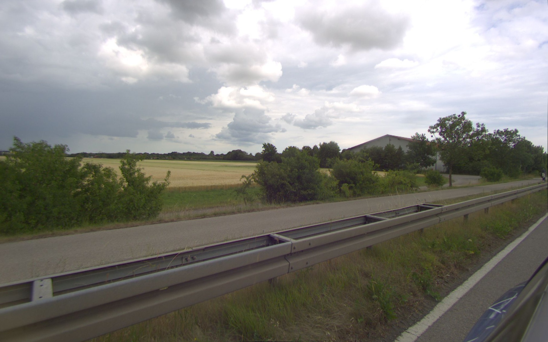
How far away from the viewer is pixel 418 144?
209 feet

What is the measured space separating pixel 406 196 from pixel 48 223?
15004 millimetres

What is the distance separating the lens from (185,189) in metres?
21.8

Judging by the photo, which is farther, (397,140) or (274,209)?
(397,140)

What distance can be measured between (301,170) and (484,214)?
692cm

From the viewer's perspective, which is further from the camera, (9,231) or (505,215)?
(505,215)

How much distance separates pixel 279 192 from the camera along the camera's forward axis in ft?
45.4

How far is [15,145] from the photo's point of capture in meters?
7.36

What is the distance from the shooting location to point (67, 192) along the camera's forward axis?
714 centimetres

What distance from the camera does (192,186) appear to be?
22.8m

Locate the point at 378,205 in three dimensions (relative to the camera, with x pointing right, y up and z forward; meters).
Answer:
(4.26, -1.43, 11.15)

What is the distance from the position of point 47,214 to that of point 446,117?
1152 inches

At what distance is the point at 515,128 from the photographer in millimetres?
49727

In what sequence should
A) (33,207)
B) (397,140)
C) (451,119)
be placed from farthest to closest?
1. (397,140)
2. (451,119)
3. (33,207)

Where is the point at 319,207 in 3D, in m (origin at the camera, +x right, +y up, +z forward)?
(1.83, -1.41, 10.48)

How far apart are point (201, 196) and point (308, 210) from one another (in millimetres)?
12174

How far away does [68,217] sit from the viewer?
7370 mm

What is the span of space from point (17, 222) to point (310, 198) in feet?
33.2

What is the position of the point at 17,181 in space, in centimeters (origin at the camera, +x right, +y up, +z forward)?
(-548, -30, 615)

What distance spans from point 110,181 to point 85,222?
1182 millimetres

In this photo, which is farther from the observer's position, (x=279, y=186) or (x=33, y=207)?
(x=279, y=186)

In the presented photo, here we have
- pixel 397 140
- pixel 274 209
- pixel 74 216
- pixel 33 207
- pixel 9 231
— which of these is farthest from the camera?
pixel 397 140

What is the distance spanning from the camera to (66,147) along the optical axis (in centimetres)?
833
